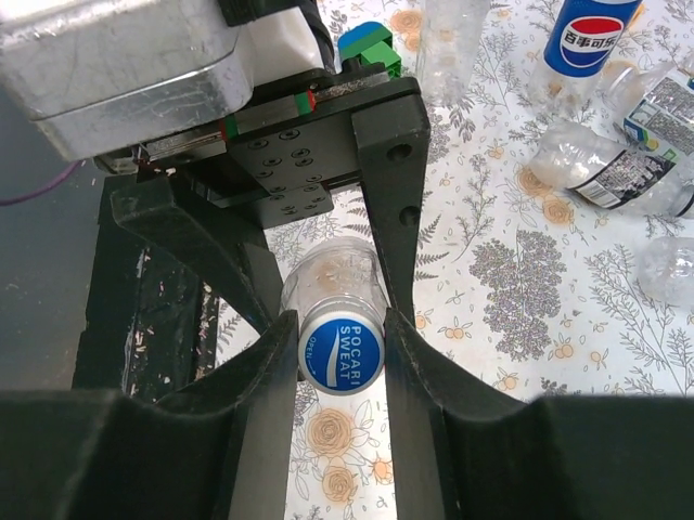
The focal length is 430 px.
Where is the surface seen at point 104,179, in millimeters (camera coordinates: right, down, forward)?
(-289, -102, 503)

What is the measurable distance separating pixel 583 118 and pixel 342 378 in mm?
471

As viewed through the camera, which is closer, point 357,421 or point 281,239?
point 357,421

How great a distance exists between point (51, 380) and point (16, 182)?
261 millimetres

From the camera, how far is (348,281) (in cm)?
16.8

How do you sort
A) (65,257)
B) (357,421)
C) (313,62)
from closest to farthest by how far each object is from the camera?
(313,62) < (357,421) < (65,257)

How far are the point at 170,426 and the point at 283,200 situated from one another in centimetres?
15.8

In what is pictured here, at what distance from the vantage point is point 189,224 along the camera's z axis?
0.456 ft

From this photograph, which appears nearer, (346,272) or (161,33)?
(161,33)

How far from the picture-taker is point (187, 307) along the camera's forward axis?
436 millimetres

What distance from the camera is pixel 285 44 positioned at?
0.115 metres

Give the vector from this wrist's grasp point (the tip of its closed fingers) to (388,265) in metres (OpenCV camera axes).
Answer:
(0.018, -0.019, 0.019)

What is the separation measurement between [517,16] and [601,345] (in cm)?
42.0

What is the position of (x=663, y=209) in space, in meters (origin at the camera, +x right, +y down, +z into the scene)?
(0.294, -0.051, 0.393)

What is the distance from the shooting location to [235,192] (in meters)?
0.176

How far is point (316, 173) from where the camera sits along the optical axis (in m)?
0.164

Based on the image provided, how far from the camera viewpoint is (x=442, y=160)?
0.466 meters

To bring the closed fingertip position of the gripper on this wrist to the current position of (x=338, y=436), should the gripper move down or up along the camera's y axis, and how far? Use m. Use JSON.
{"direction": "down", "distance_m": 0.129}

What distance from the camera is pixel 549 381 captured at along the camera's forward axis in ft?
1.211

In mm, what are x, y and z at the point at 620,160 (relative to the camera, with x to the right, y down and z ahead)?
(246, -94, 380)

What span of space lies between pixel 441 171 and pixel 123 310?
14.38 inches

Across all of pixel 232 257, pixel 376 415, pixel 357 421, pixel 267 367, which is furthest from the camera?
pixel 357 421

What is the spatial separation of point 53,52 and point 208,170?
0.090 metres

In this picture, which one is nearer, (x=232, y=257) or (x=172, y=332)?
(x=232, y=257)

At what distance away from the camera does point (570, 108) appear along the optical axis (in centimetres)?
45.8

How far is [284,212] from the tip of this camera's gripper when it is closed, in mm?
71

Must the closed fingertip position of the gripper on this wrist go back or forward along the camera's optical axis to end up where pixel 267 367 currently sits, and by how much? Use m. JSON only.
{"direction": "back", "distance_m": 0.059}
